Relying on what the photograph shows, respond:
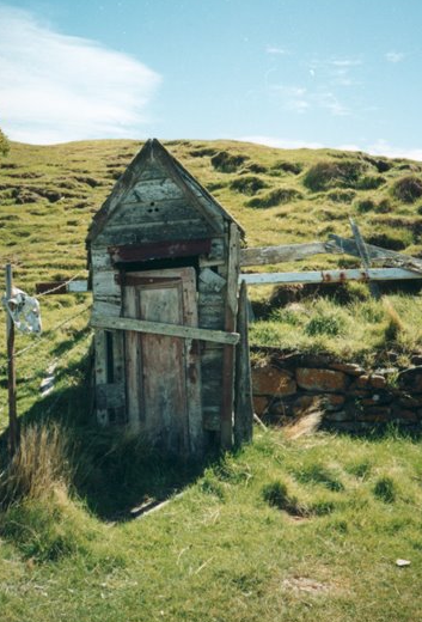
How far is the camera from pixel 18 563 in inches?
224

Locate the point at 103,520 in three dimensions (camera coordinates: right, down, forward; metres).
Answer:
(-1.16, 2.26, 6.63)

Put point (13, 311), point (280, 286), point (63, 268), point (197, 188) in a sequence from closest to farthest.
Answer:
1. point (13, 311)
2. point (197, 188)
3. point (280, 286)
4. point (63, 268)

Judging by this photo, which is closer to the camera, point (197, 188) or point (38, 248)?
point (197, 188)

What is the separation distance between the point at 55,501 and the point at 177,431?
2.62 m

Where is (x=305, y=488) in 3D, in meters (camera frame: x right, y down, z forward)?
(1.11, 2.08, 7.18)

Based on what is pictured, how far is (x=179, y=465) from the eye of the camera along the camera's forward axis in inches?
323

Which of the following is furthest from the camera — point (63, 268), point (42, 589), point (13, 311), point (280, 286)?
point (63, 268)

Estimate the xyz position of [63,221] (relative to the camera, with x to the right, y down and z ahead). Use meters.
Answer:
(-5.28, -3.20, 22.00)

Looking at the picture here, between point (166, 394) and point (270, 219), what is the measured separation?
10.7 m

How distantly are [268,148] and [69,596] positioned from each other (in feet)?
98.0

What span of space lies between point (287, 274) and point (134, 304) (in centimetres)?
283

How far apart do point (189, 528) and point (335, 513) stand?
1561 mm

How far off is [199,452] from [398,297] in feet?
18.6

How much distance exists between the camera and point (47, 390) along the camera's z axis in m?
9.76

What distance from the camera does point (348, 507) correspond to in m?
6.63

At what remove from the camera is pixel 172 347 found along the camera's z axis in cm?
863

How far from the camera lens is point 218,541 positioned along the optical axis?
6167mm

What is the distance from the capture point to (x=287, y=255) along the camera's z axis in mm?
9438

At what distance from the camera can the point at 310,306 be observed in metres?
11.6

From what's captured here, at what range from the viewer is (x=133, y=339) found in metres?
8.76

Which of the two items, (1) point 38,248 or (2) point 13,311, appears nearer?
(2) point 13,311
